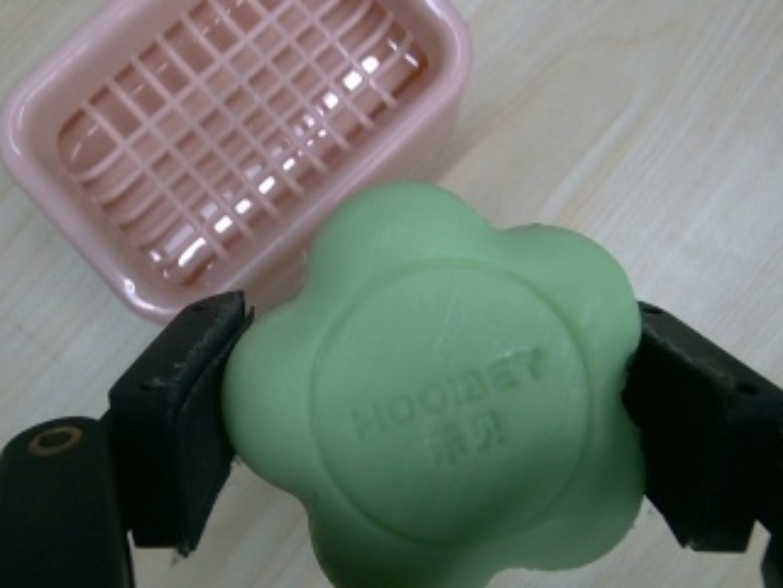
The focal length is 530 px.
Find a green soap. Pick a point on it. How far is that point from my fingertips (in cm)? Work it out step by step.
Where the fingertips would meet: pixel (417, 329), depth ≈ 11.4 cm
Green soap: pixel (424, 410), depth ≈ 7.2 cm
Ahead = object depth − fingertip depth = 7.2 − 11.4 = -4.2 cm
Right of the fingertips ≈ -0.2 cm
Down from the fingertips ≈ 0.8 cm
Total distance = √(ahead² + right² + down²) = √((-4.2)² + (-0.2)² + 0.8²) = 4.3 cm
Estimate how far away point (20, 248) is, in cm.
17.3
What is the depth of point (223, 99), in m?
0.169
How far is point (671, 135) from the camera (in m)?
0.178
